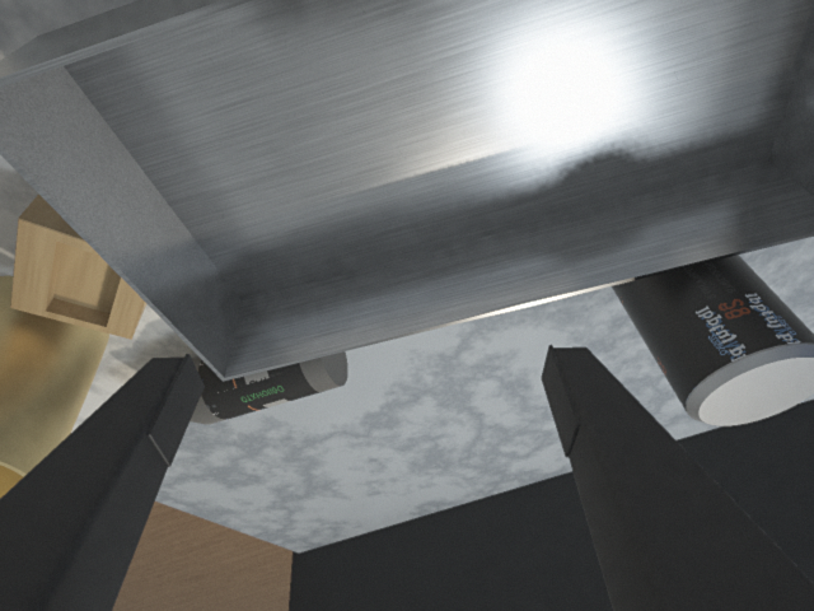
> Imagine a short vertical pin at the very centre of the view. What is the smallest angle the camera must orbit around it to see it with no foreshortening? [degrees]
44°
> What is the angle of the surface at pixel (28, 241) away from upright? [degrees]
90°
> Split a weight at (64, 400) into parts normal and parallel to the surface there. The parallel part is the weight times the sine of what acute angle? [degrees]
89°
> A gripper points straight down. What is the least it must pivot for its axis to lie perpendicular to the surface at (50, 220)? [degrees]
89°
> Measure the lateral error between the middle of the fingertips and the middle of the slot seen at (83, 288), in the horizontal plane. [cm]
17 cm
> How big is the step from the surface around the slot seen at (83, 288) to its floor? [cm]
1 cm
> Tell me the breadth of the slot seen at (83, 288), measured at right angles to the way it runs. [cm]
3 cm
